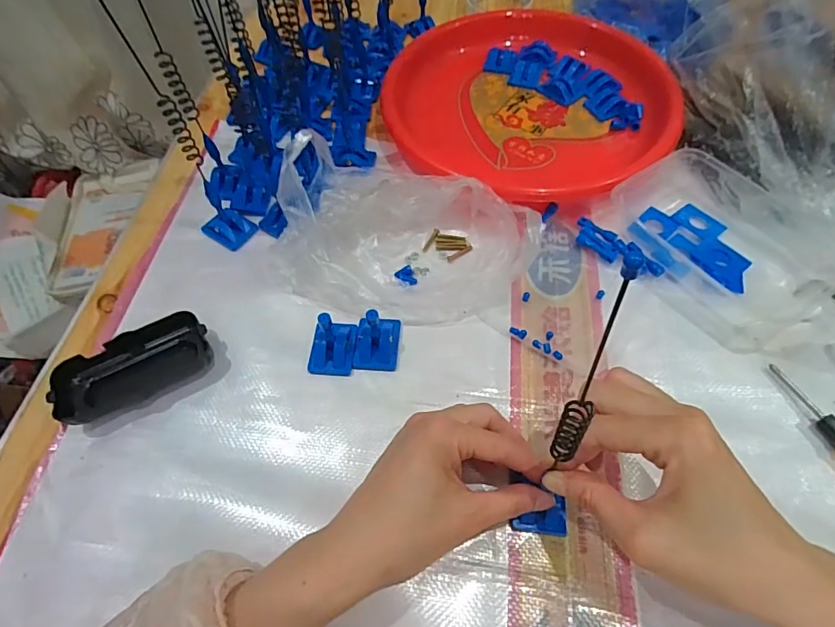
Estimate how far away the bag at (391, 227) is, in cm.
39.0
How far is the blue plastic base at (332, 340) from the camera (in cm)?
36.5
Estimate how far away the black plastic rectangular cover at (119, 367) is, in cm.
36.5
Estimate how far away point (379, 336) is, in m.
0.35
